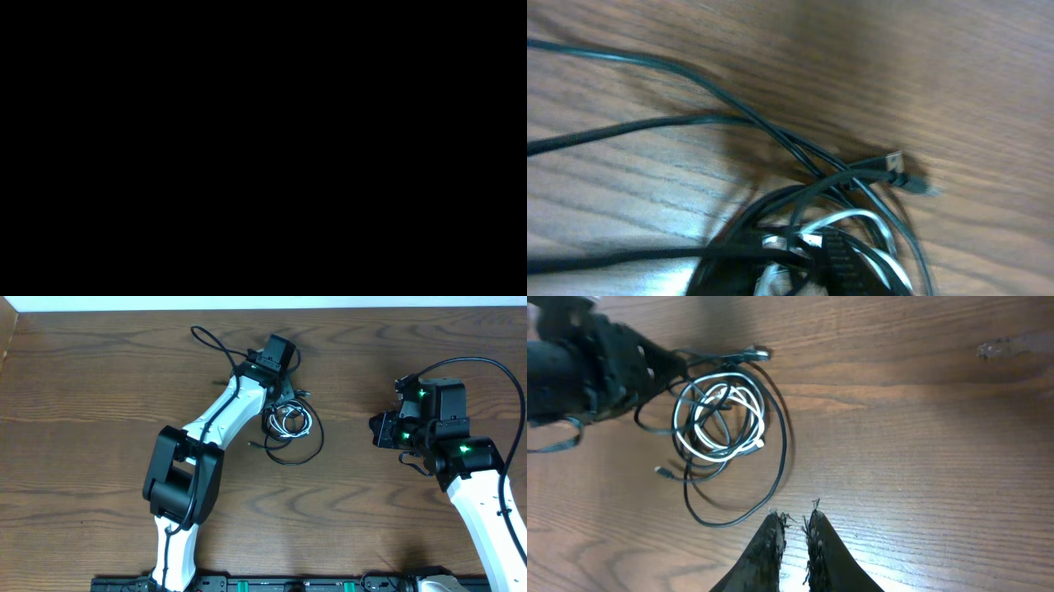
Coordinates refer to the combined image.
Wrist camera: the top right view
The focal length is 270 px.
Question: Let me know the depth of the point at [935, 181]. Measure in centimetres. Tell me briefly.
Answer: Estimated at 16.9 cm.

Question: Let me know the depth of the point at [724, 190]. Measure in centimetres. Tell me briefly.
Answer: Estimated at 14.3 cm.

Question: Let me know the depth of the point at [709, 34]. Measure in centimetres. Tell me briefly.
Answer: Estimated at 13.4 cm.

Question: Let me know the depth of the point at [964, 252]. Measure in centimetres. Tell me briefly.
Answer: Estimated at 17.9 cm.

